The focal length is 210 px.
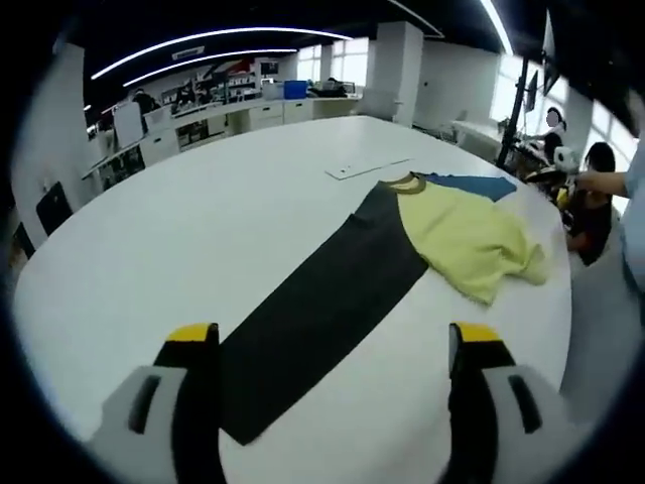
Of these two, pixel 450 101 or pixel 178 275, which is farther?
pixel 450 101

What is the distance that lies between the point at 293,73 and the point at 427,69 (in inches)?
167.03

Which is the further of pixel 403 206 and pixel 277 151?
pixel 277 151

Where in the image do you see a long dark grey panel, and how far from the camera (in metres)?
(323, 292), 0.233 metres

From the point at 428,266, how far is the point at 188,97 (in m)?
6.21

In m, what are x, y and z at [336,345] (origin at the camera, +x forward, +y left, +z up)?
(0.187, -0.004, -0.106)

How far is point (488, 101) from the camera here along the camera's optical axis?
2879 millimetres

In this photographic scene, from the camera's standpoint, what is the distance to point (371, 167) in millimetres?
500

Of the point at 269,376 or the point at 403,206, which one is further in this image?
the point at 403,206

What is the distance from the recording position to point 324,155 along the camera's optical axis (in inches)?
21.90

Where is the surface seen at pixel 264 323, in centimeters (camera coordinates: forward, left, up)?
(20.0, 7.0, -9.0)

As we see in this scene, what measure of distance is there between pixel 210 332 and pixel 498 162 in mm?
1301

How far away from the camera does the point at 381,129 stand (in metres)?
0.87

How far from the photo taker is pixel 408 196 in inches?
15.77

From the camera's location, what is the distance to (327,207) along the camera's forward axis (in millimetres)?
363

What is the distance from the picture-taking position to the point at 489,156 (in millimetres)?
1810

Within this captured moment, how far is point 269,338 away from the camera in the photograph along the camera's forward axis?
7.37 inches

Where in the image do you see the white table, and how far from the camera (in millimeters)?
(202,222), 322 millimeters

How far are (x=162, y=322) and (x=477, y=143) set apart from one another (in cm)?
277.3
